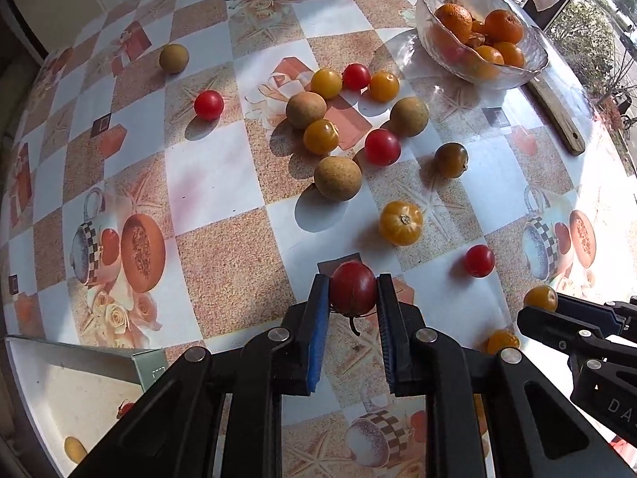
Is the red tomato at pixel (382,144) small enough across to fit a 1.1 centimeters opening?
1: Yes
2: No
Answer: 2
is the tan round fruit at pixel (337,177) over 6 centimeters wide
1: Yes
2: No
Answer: 2
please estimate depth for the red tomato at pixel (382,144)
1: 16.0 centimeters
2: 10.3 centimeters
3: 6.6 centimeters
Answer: 1
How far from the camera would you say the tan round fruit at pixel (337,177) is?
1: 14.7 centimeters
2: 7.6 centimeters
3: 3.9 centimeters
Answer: 1
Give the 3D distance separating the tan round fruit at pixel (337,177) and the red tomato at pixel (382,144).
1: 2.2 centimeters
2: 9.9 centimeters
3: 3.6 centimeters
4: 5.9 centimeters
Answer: 3
